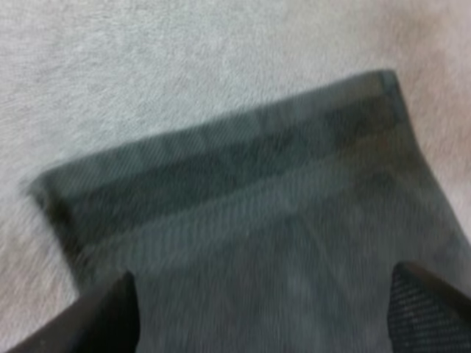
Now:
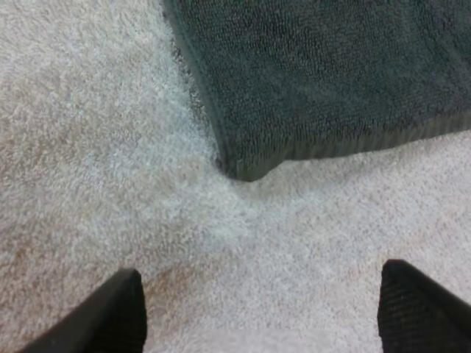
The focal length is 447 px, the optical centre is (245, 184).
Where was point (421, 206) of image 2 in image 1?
out of view
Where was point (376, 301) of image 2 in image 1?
out of view
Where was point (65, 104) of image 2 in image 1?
out of view
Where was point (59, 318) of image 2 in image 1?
out of view
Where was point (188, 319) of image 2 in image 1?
out of view
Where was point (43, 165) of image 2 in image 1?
out of view
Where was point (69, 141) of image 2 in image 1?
out of view
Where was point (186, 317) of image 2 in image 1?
out of view
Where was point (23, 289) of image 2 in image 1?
out of view
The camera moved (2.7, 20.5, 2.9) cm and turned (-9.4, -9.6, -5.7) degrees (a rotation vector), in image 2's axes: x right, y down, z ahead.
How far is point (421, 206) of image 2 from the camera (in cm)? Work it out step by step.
Match in image 1: out of view, so can't triangulate
Estimated depth ~ 26.6 cm
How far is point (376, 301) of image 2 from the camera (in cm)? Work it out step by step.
Match in image 1: out of view, so can't triangulate
Estimated depth ~ 25.5 cm
